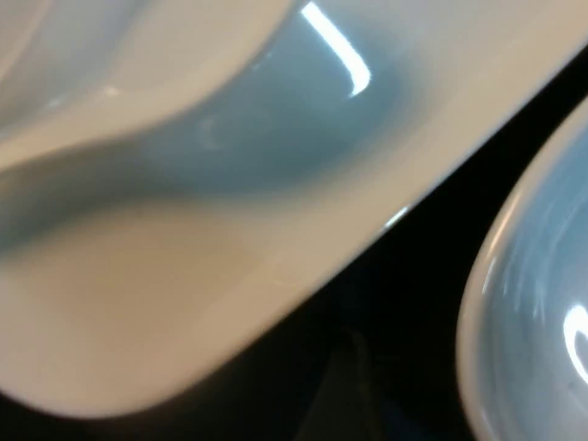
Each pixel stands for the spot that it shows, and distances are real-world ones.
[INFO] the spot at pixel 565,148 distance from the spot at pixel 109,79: 3.9 inches
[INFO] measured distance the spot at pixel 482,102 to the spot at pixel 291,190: 1.8 inches
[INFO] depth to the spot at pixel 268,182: 5.2 inches
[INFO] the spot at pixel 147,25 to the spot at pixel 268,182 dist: 1.7 inches
